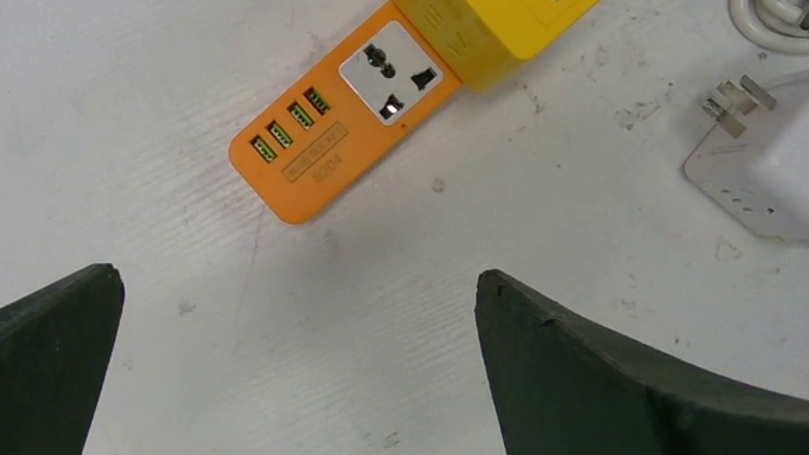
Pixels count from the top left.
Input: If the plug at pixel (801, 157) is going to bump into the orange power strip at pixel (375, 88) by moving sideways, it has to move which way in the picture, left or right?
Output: left
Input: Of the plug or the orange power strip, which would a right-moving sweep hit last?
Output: the plug
